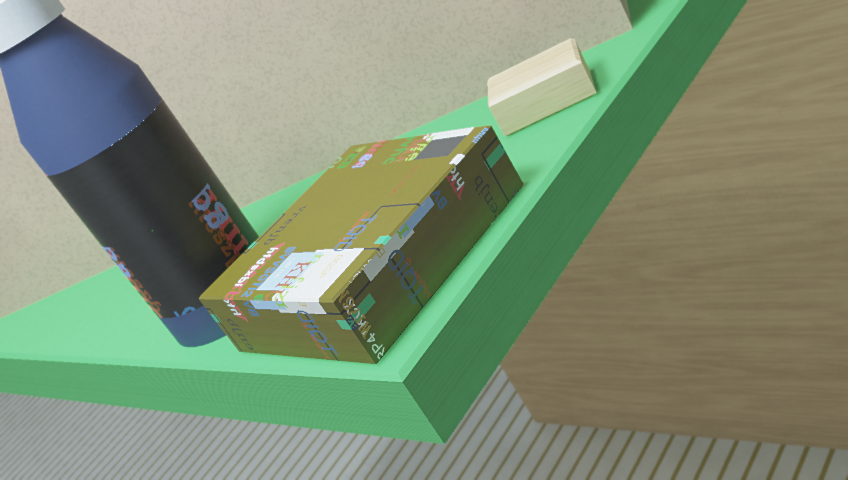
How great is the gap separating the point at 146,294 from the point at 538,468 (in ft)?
3.862

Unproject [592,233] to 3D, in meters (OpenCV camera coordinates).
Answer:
(0.200, -0.008, 1.228)

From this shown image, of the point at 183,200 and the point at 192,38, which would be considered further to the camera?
the point at 192,38

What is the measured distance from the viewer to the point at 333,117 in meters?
0.460

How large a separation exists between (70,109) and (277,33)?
123 millimetres

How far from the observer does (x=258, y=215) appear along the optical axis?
46.9 cm

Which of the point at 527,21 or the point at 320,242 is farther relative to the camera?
the point at 527,21

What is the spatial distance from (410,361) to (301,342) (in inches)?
1.69

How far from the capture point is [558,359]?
1432 mm

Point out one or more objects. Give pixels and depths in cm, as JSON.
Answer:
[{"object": "bottle", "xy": [121, 163], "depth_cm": 35.0}, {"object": "block", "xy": [540, 87], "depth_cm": 38.8}]

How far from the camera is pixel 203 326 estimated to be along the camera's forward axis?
0.379m

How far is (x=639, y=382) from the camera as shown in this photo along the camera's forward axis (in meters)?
1.367

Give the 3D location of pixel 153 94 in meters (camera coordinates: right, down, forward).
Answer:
(-0.095, -0.051, 0.363)

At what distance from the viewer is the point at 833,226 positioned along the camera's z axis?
1.033m

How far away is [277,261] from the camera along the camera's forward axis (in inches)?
13.50

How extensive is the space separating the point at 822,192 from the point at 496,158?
0.758m

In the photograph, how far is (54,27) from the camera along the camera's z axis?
0.344m
